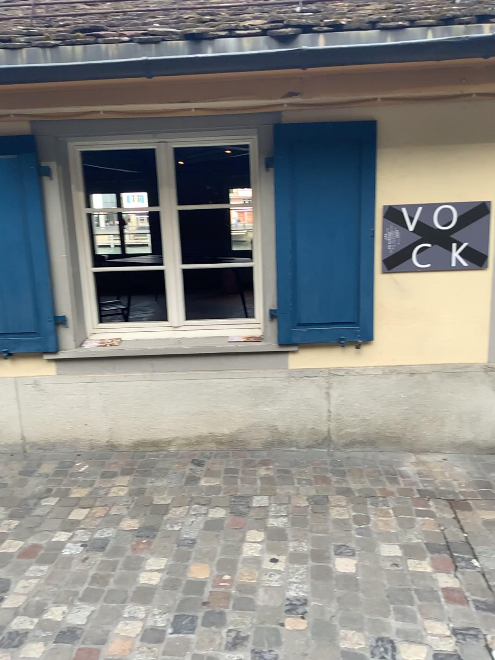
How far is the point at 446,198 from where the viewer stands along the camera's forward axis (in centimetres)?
313

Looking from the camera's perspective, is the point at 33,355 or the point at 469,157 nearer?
the point at 469,157

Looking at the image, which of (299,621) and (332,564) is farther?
(332,564)

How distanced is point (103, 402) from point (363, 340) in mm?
1642

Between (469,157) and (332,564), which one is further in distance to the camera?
(469,157)

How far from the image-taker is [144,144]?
3.25 metres

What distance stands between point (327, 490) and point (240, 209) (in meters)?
1.74

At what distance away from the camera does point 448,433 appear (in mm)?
3408

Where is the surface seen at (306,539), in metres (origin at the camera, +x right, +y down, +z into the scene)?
(0.28, 1.00, 2.52)

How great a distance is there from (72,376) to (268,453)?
129 cm

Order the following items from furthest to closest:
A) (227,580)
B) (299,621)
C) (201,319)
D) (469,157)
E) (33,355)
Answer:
(201,319), (33,355), (469,157), (227,580), (299,621)

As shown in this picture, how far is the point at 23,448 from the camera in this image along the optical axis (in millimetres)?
3439

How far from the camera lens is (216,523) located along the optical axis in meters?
2.66

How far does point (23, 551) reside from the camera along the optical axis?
97.6 inches

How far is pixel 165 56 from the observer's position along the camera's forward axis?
265cm

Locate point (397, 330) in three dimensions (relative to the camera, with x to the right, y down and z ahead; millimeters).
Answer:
(909, 44, 3293)

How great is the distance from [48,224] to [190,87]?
1174 mm

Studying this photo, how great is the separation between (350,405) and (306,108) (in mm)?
1738

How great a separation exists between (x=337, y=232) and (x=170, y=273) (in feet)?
3.56

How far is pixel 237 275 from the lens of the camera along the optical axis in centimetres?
351

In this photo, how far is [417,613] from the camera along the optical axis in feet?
6.73

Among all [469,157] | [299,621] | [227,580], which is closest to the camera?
[299,621]

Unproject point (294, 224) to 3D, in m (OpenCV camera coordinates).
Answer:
(0.27, -0.57, 3.14)
